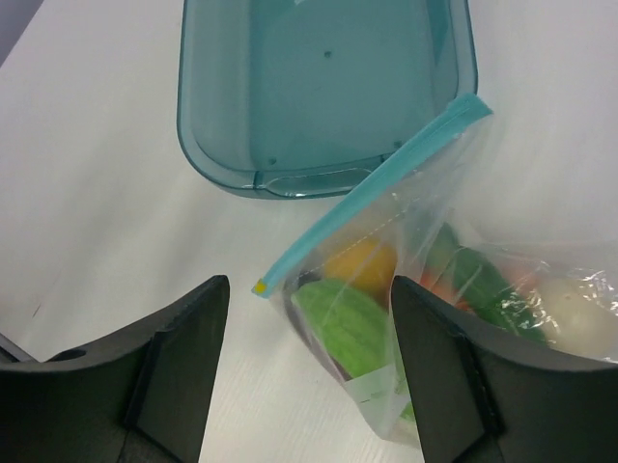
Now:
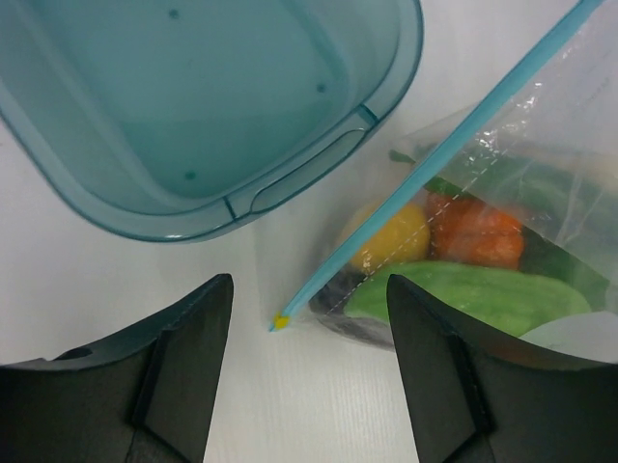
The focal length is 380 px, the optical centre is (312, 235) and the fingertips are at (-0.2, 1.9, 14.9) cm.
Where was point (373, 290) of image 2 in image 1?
[315, 289]
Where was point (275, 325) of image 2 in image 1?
[255, 287]
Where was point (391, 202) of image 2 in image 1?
[338, 211]
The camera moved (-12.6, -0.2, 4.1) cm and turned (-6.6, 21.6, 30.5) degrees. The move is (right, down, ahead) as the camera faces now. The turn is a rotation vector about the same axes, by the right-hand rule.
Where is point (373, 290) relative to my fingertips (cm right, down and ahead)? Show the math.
In image 1: (315, 289)
Lens distortion: small
Corrected for the turn = (315, 289) rotated by (6.6, -21.6, -30.5) degrees = (190, 278)
Parallax in x = 190 - 373 = -183 px
Pixels from centre = 190 - 312 = -122 px
Depth = (focal length * move right - pixels from centre * move ahead) / parallax = (380 * (-12.6) - (-122) * 4.1) / (-183) = (-4788 - (-500.2)) / (-183) = -4287.8 / (-183) = 23.4 cm
Right of the camera = (x - centre x) * depth / focal length = (373 - 312) * 23.4 / 380 = 3.8 cm
Down from the camera = (y - centre y) * depth / focal length = (290 - 235) * 23.4 / 380 = 3.4 cm
Offset = (right, down, depth) - fingertips = (3.8, 3.4, 23.4) - (-0.2, 1.9, 14.9) = (4.0, 1.5, 8.5) cm
Between the fingers? no
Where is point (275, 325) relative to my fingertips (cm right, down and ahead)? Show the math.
In image 1: (255, 287)
Lens distortion: small
Corrected for the turn = (255, 287) rotated by (6.6, -21.6, -30.5) degrees = (130, 312)
Parallax in x = 130 - 275 = -145 px
Pixels from centre = 130 - 312 = -182 px
Depth = (focal length * move right - pixels from centre * move ahead) / parallax = (380 * (-12.6) - (-182) * 4.1) / (-145) = (-4788 - (-746.2)) / (-145) = -4041.8 / (-145) = 27.9 cm
Right of the camera = (x - centre x) * depth / focal length = (275 - 312) * 27.9 / 380 = -2.7 cm
Down from the camera = (y - centre y) * depth / focal length = (325 - 235) * 27.9 / 380 = 6.6 cm
Offset = (right, down, depth) - fingertips = (-2.7, 6.6, 27.9) - (-0.2, 1.9, 14.9) = (-2.5, 4.7, 13.0) cm
Between the fingers? no
